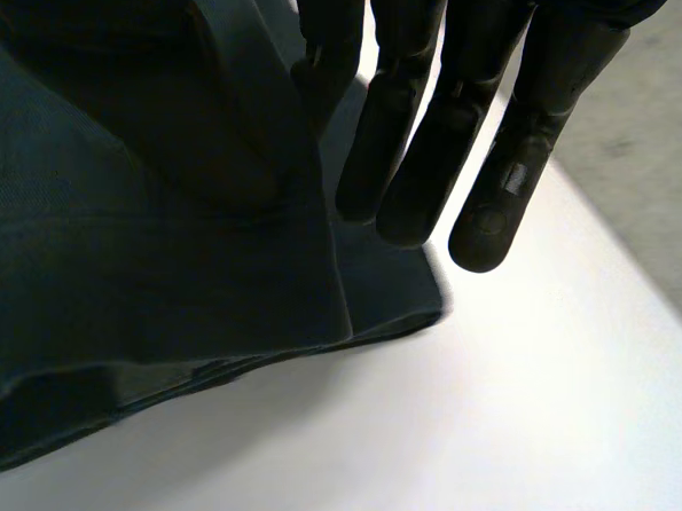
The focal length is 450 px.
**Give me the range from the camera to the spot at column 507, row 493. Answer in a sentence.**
The photo places the spot at column 507, row 493 at a depth of 258 millimeters.

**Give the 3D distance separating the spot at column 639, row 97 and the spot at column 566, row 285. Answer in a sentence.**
Measured in 3D, the distance from the spot at column 639, row 97 to the spot at column 566, row 285 is 289 millimeters.

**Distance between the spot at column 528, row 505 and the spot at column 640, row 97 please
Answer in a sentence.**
Measured in 3D, the distance from the spot at column 528, row 505 to the spot at column 640, row 97 is 512 millimeters.

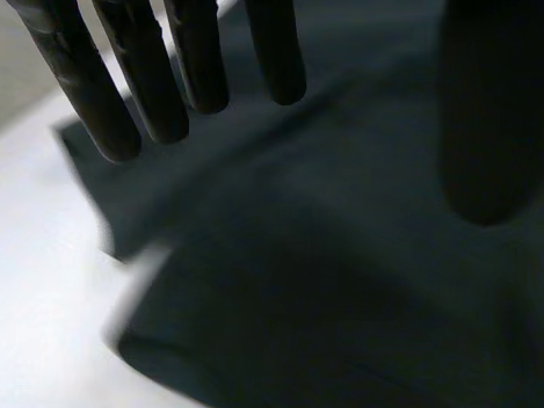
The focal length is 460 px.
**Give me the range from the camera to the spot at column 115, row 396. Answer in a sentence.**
The photo places the spot at column 115, row 396 at a depth of 252 millimeters.

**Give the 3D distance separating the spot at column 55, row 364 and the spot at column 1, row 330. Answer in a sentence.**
Measured in 3D, the distance from the spot at column 55, row 364 to the spot at column 1, row 330 is 79 millimeters.

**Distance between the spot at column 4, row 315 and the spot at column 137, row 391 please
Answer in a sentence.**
Measured in 3D, the distance from the spot at column 4, row 315 to the spot at column 137, row 391 is 165 millimeters.

